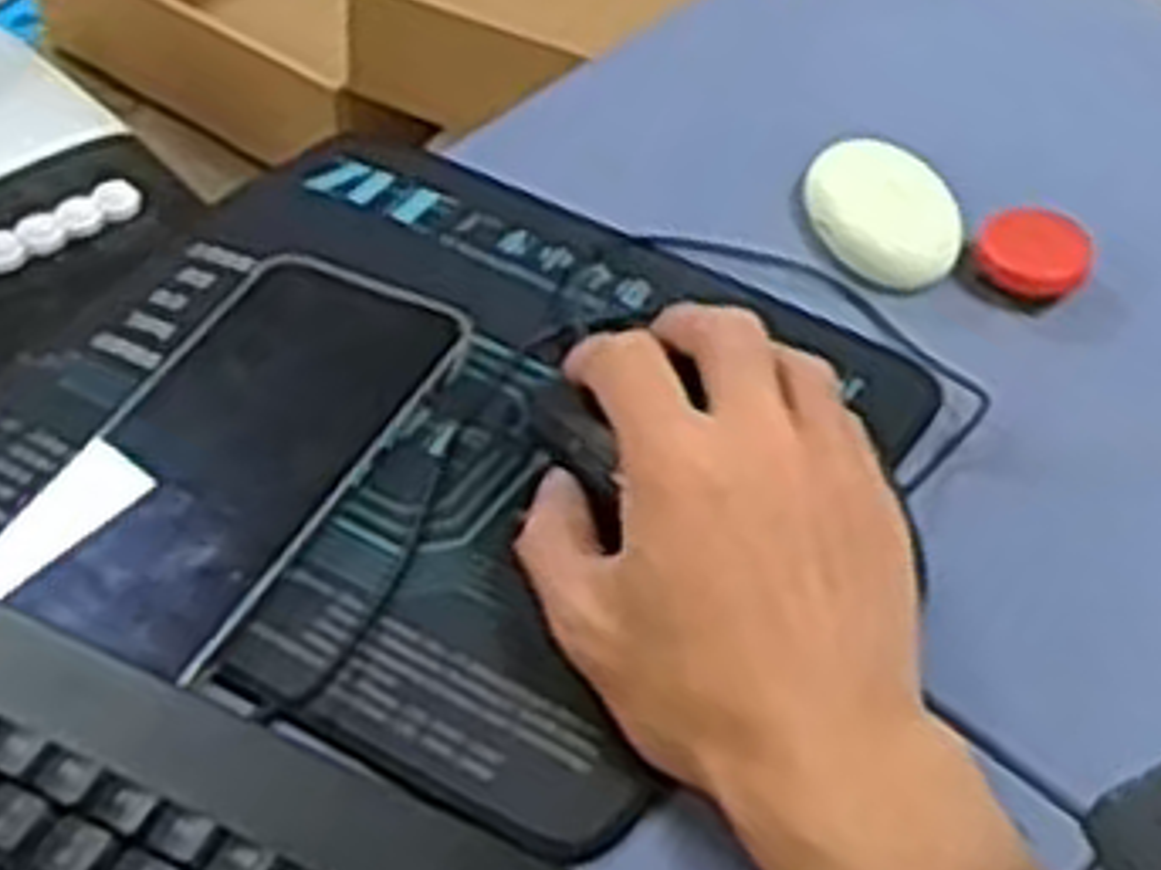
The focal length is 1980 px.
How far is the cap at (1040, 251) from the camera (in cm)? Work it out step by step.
Endpoints: (969, 255), (1096, 255)
True size ≈ 4.4 cm
Size in the image = 1096 - 969 = 127 px
Depth = focal length · true size / size in the image = 1980 · 4.4 / 127 = 68.6 cm
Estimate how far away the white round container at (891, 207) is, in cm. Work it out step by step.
Endpoints: (803, 216), (962, 216)
True size ≈ 5.6 cm
Size in the image = 962 - 803 = 159 px
Depth = focal length · true size / size in the image = 1980 · 5.6 / 159 = 69.7 cm
